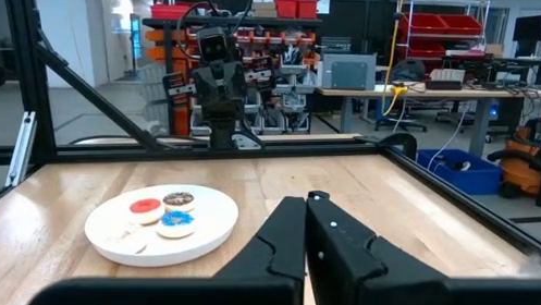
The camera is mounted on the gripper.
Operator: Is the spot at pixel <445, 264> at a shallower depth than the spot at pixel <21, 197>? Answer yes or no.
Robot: Yes
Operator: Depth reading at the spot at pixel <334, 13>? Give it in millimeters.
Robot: It's 3704 millimeters away.
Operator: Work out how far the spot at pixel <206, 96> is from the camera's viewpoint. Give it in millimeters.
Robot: It's 574 millimeters away.
